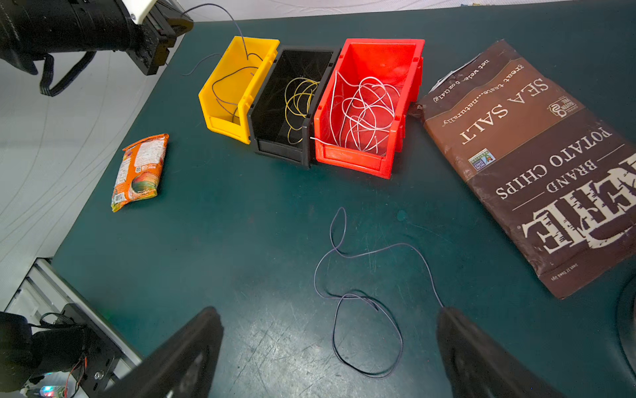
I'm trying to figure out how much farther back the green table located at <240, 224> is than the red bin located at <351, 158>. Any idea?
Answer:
about 64 mm
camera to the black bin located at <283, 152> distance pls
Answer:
about 381 mm
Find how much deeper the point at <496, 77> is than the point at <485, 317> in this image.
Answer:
about 68 mm
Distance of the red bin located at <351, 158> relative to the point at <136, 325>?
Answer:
about 466 mm
